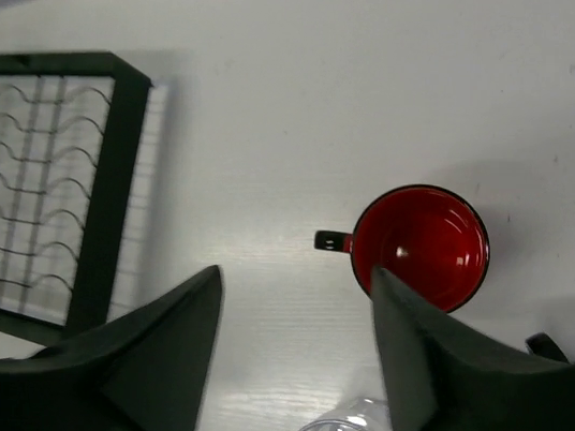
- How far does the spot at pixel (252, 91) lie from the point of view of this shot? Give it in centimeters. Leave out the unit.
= 43.0
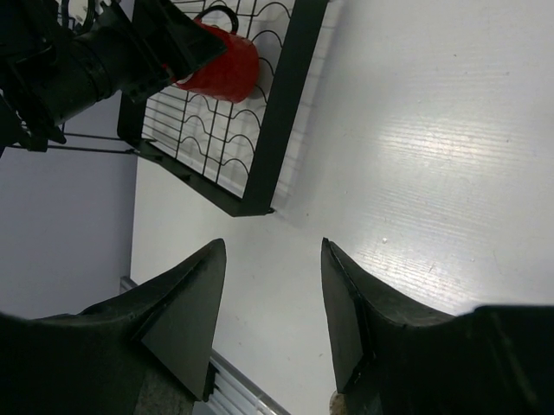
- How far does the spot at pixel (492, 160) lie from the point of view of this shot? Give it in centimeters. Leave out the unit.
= 29.4
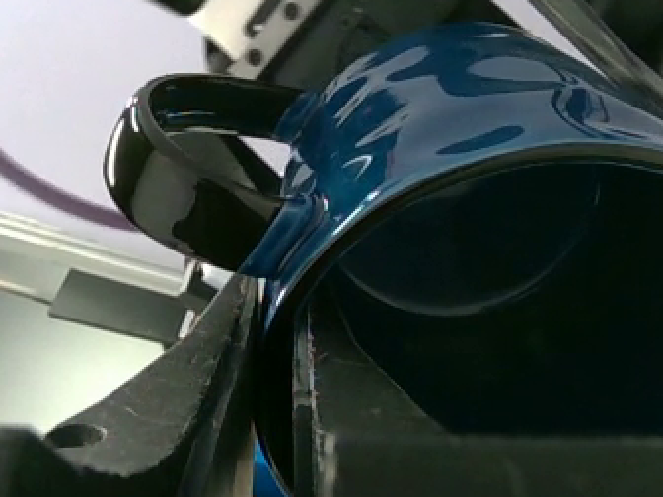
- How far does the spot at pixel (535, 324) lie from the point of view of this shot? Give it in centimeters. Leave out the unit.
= 19.8
